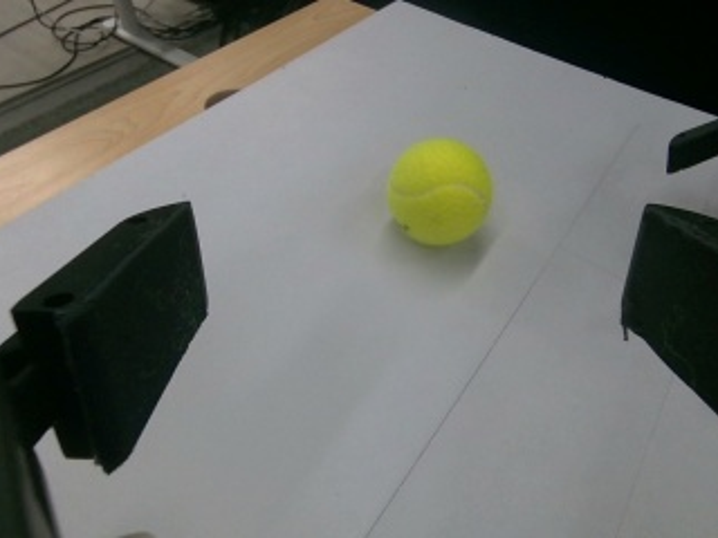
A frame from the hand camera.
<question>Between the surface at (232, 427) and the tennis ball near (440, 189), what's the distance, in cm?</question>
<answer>Straight line: 17.0 cm.</answer>
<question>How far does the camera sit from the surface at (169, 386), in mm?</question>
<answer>Looks like 256 mm.</answer>
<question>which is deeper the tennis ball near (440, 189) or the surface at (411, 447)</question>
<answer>The tennis ball near (440, 189) is farther.</answer>
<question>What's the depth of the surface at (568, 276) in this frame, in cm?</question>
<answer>Its depth is about 31.2 cm.</answer>
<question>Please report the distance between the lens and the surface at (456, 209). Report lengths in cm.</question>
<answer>28.3 cm or so.</answer>
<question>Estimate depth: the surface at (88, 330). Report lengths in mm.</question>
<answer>The camera is 65 mm from the surface at (88, 330).</answer>
